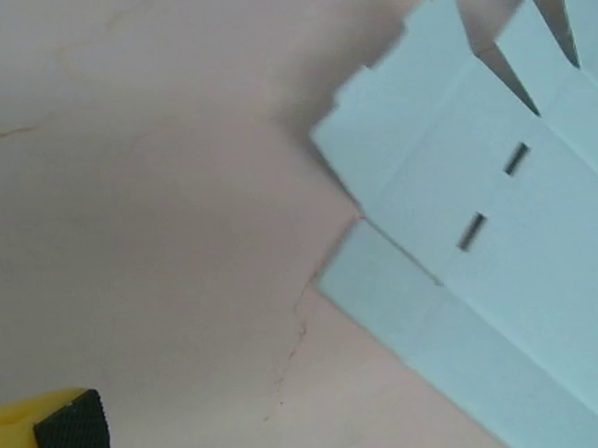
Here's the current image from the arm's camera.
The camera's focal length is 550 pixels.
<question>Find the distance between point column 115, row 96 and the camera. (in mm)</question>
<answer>Its depth is about 191 mm.</answer>
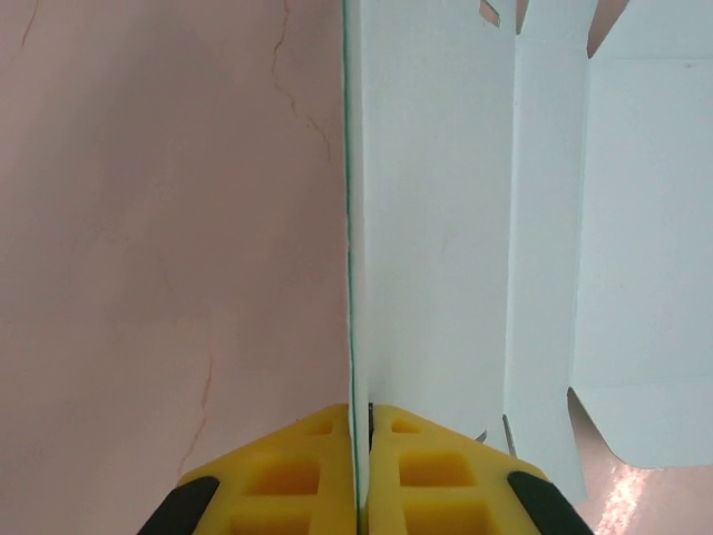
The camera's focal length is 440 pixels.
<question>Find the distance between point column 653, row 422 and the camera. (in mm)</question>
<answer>Its depth is about 197 mm.</answer>
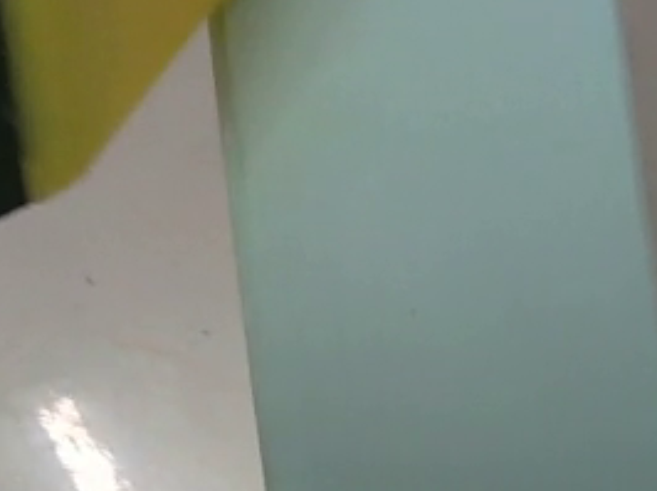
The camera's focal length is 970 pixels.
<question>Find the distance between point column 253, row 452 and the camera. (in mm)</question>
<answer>Its depth is about 205 mm.</answer>
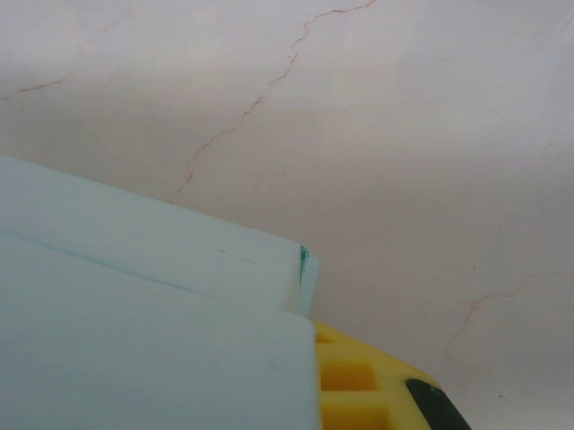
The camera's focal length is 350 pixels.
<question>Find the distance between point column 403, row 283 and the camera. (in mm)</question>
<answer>Its depth is about 179 mm.</answer>
